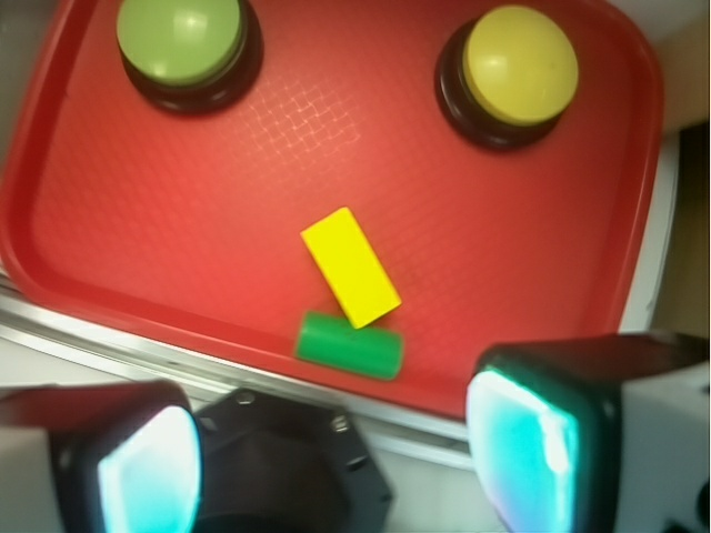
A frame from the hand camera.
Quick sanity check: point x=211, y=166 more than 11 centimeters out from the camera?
Yes
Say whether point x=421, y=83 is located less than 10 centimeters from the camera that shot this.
No
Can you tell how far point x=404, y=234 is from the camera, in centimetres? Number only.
23
